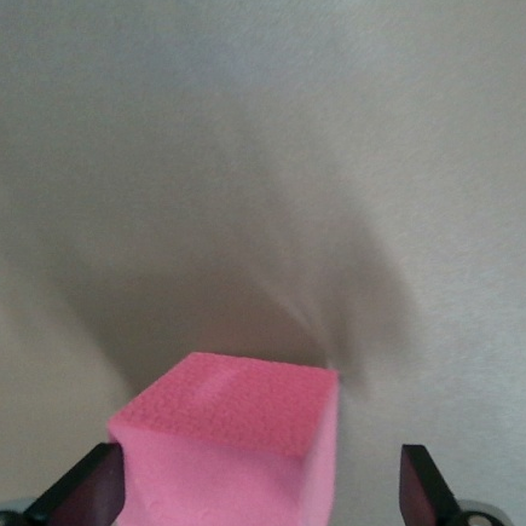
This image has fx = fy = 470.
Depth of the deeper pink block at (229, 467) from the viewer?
The scene depth at the deeper pink block at (229, 467) is 13.5 centimeters.

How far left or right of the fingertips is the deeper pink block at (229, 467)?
Taken left-right from the claw, the deeper pink block at (229, 467) is located 0.8 centimeters left.

